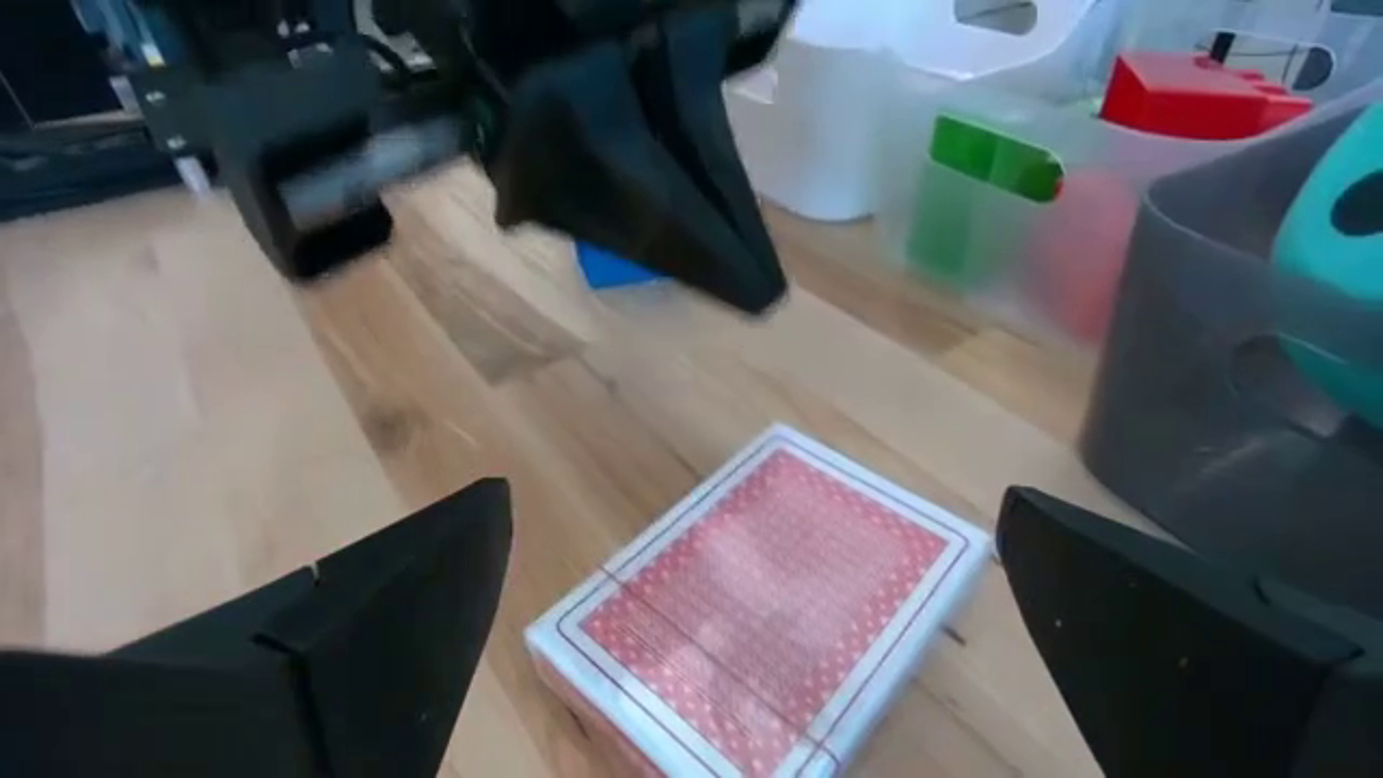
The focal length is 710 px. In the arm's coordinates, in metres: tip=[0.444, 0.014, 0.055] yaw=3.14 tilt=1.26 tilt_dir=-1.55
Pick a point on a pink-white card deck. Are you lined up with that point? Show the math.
Pink-white card deck: pixel (757, 595)
Spot straight below the gripper: (759, 686)
Offset right in the picture ~ 0.001 m
Offset up in the picture ~ 0.022 m
Picture right, in the arm's axes = (cos(yaw), sin(yaw)) = (cos(3.14), sin(3.14)) = (-1.000, 0.002)
Picture up, in the arm's axes = (-sin(yaw), cos(yaw)) = (-0.002, -1.000)
Move = offset right * picture right + offset up * picture up = 0.001 * (-1.000, 0.002) + 0.022 * (-0.002, -1.000) = (-0.001, -0.022) m
Goal = tip + move = (0.444, 0.014) + (-0.001, -0.022) = (0.443, -0.008) m
Distance to move = sqrt((-0.001)**2 + (-0.022)**2) = 0.022 m
Lined up (within 0.02 m)? 0.022 >= 0.02, so no
